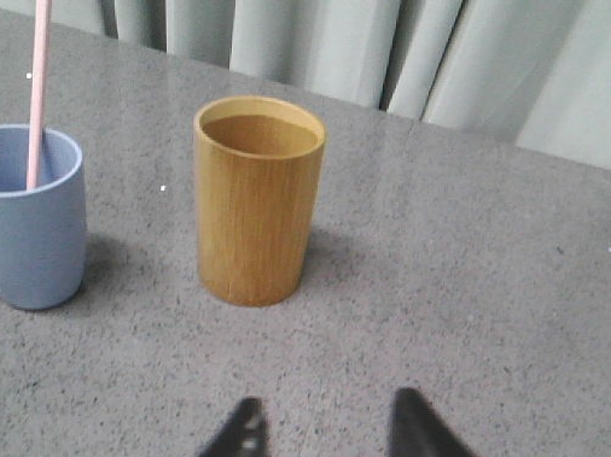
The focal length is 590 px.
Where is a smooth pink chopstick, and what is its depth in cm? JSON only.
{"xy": [45, 36], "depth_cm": 34.5}
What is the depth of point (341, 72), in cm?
69.9
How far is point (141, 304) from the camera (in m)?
0.42
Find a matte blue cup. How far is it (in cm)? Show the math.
Position in the image: (23, 235)
Edge pixels: (11, 124), (20, 307)
Size in the image = √((20 − 11)² + (307 − 124)²) = 183 px
Actual size ≈ 11.7 cm
Depth = focal length × actual size ÷ size in the image = 590 × 11.7 ÷ 183 = 37.7 cm
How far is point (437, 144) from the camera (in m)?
0.67
